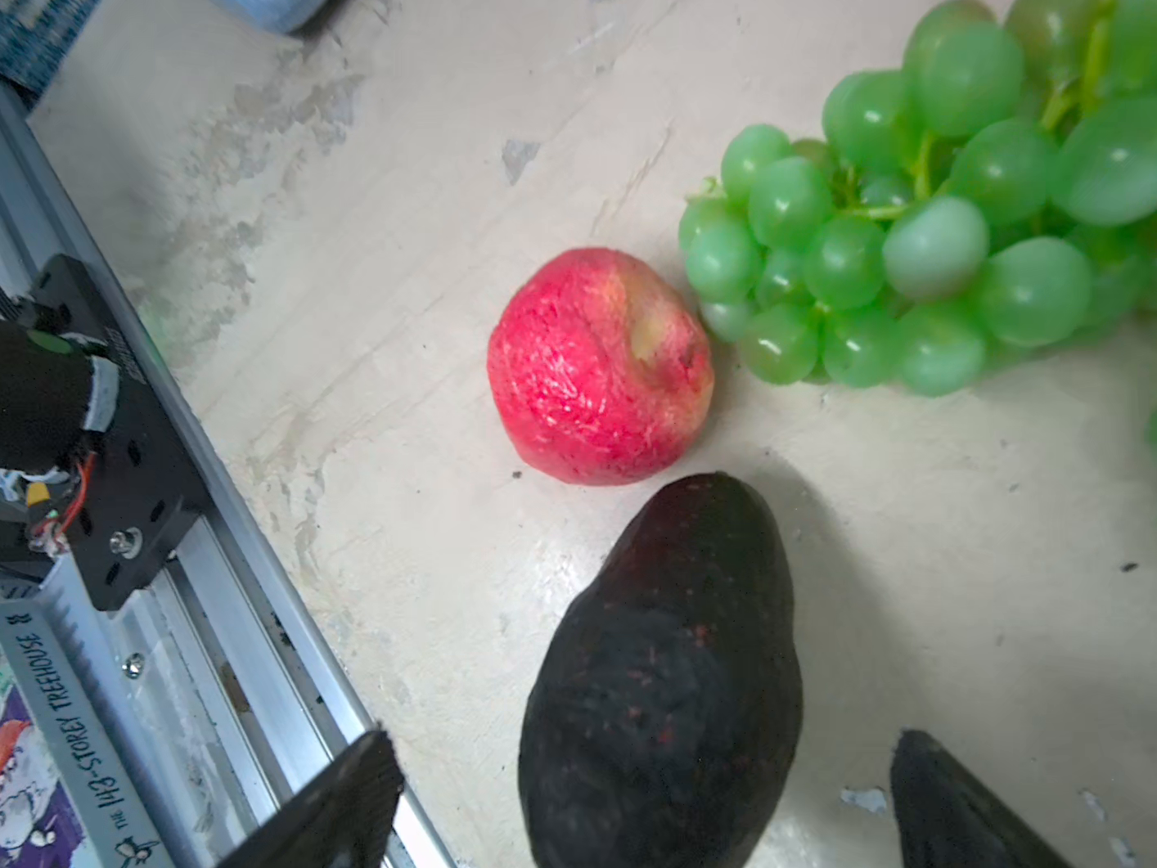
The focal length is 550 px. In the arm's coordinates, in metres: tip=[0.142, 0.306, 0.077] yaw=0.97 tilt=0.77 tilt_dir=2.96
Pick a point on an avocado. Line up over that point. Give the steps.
Avocado: at (661, 722)
Spot straight below the gripper: (642, 768)
Offset right in the picture ~ 0.003 m
Offset up in the picture ~ 0.007 m
Picture right, in the arm's axes = (cos(yaw), sin(yaw)) = (cos(0.97), sin(0.97)) = (0.565, 0.825)
Picture up, in the arm's axes = (-sin(yaw), cos(yaw)) = (-0.825, 0.565)
Move = offset right * picture right + offset up * picture up = 0.003 * (0.565, 0.825) + 0.007 * (-0.825, 0.565) = (-0.004, 0.006) m
New position = tip + move = (0.142, 0.306) + (-0.004, 0.006) = (0.138, 0.312) m
Distance to move = sqrt((-0.004)**2 + 0.006**2) = 0.007 m
Lined up already (within 0.02 m)? 0.007 < 0.02, so yes
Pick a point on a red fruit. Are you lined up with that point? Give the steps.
Red fruit: at (601, 362)
Spot straight below the gripper: (642, 768)
Offset right in the picture ~ -0.012 m
Offset up in the picture ~ 0.074 m
Picture right, in the arm's axes = (cos(yaw), sin(yaw)) = (cos(0.97), sin(0.97)) = (0.565, 0.825)
Picture up, in the arm's axes = (-sin(yaw), cos(yaw)) = (-0.825, 0.565)
Move = offset right * picture right + offset up * picture up = -0.012 * (0.565, 0.825) + 0.074 * (-0.825, 0.565) = (-0.068, 0.032) m
New position = tip + move = (0.142, 0.306) + (-0.068, 0.032) = (0.074, 0.338) m
Distance to move = sqrt((-0.068)**2 + 0.032**2) = 0.075 m
Lined up (within 0.02 m)? 0.075 >= 0.02, so no
